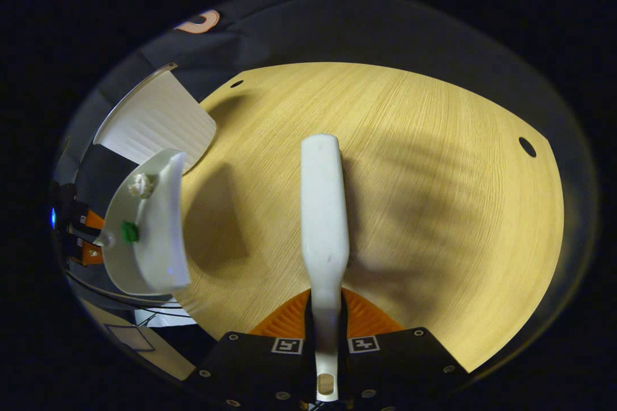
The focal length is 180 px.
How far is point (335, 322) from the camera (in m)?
0.094
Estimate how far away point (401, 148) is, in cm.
19.4
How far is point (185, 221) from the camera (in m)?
0.239
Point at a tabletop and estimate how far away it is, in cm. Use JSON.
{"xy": [438, 200], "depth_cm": 16.6}
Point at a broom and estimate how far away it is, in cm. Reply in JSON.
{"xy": [324, 205], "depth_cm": 11.5}
